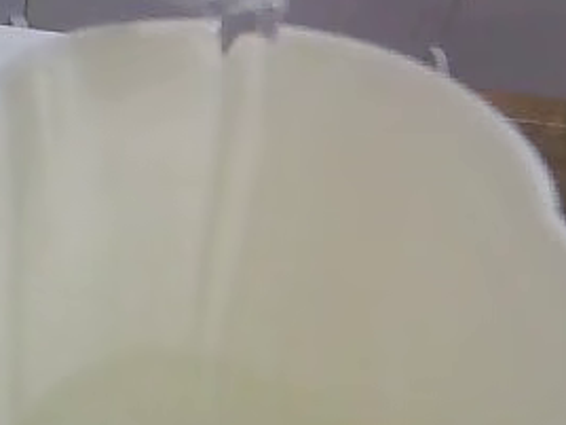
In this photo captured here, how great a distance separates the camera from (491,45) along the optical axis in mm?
1905

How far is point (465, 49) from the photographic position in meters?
1.898

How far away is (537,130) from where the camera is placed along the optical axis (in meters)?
2.120

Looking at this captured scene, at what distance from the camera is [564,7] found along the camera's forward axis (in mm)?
1886

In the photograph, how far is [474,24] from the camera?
1.865 metres
